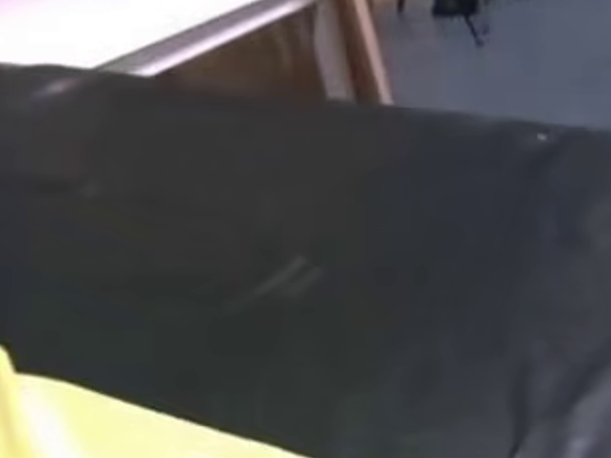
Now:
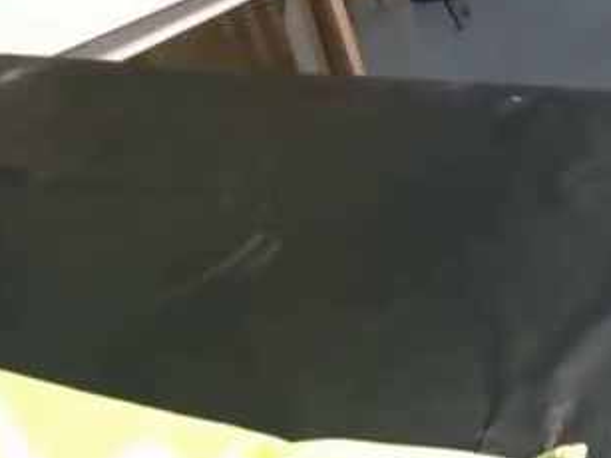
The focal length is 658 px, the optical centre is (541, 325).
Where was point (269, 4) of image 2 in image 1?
[299, 21]
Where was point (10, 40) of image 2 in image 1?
[55, 51]
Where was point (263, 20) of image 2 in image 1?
[292, 36]
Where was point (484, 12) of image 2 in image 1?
[504, 31]
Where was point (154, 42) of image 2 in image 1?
[186, 57]
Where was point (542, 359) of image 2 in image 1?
[562, 394]
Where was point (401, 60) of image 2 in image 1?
[419, 75]
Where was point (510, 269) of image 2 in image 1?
[533, 306]
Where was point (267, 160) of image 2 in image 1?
[303, 185]
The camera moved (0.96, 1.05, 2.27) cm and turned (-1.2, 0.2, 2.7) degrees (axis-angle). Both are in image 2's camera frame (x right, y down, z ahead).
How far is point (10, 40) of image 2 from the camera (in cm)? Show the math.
Same point in image 1: (55, 51)
Lens distortion: too large to triangulate
Estimated depth ≈ 78.8 cm
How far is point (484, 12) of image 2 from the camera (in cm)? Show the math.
Same point in image 1: (504, 31)
Lens distortion: small
Corrected for the turn = (504, 31) rotated by (1.2, -0.2, -2.7) degrees = (487, 16)
Shift in y = 16 − 12 = 4 px, too small to triangulate
Estimated depth ≈ 328.4 cm
